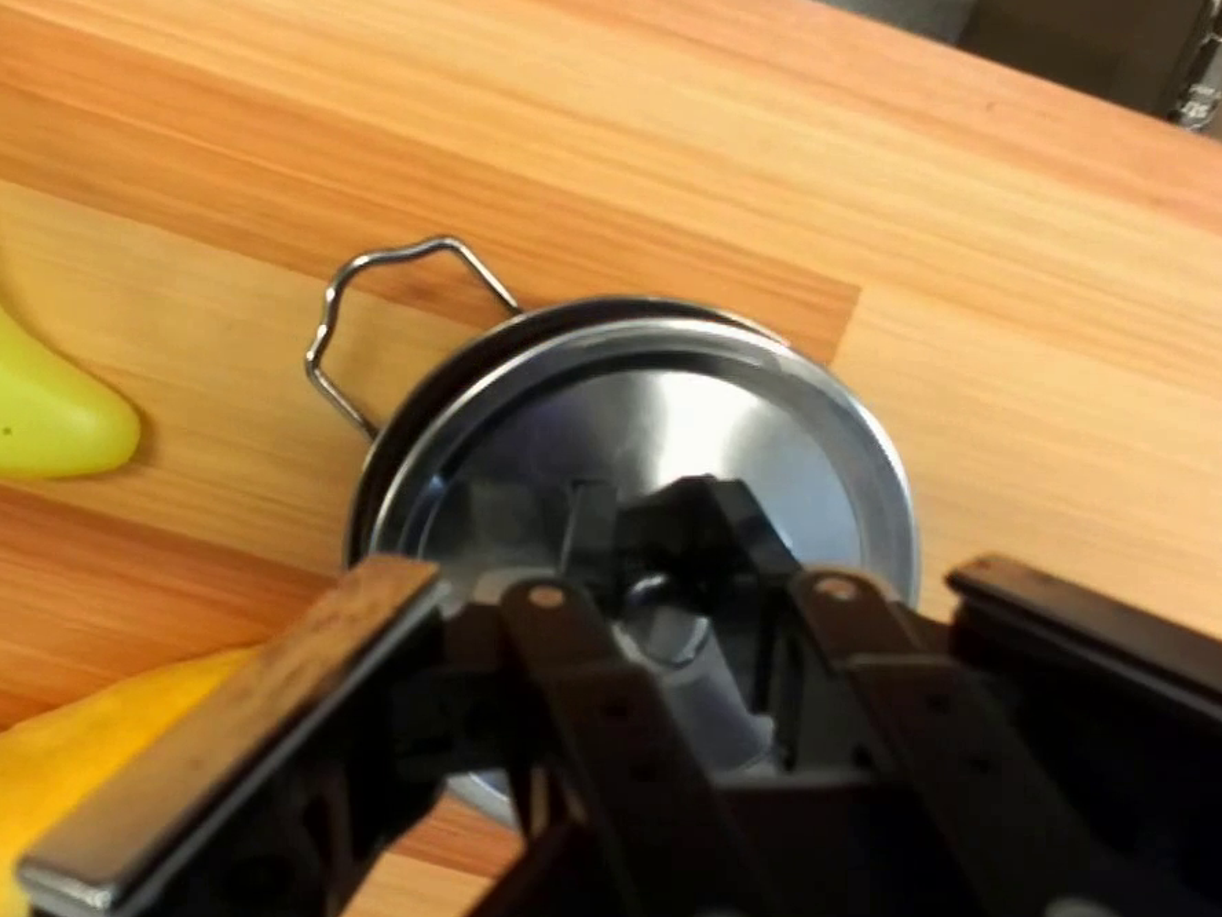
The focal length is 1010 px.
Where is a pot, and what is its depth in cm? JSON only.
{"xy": [626, 390], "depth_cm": 17.1}
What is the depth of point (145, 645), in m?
0.22
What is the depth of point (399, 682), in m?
0.11
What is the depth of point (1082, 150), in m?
0.20
